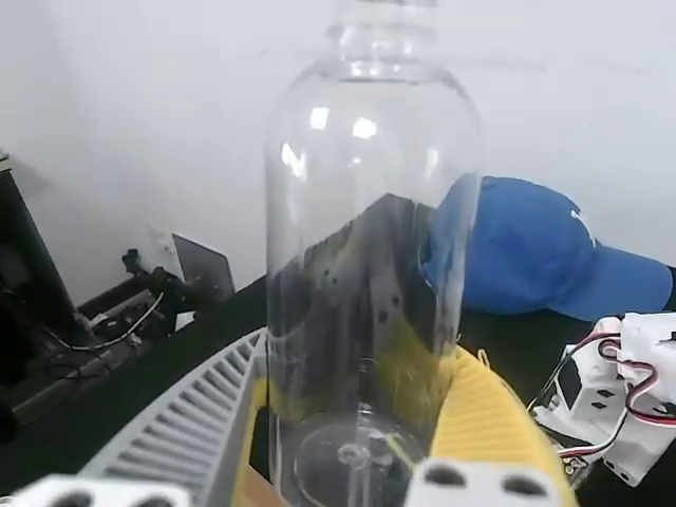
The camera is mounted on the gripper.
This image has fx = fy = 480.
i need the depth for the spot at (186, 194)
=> About 1.21 metres.
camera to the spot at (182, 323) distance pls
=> Estimated at 1.41 metres.
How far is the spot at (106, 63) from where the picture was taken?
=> Maybe 1.17 metres.
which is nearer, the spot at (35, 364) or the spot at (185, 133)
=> Going with the spot at (185, 133).
